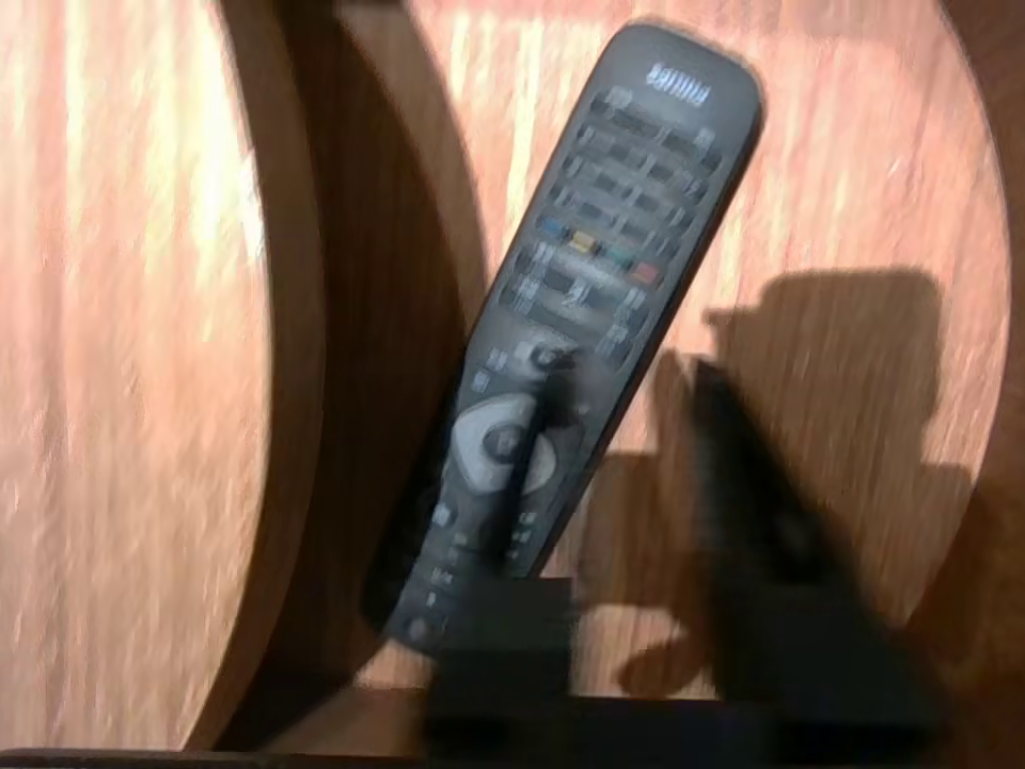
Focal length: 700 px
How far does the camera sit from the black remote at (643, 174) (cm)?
That's 18.3 centimeters.
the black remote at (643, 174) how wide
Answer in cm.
Probably around 4.8 centimeters.
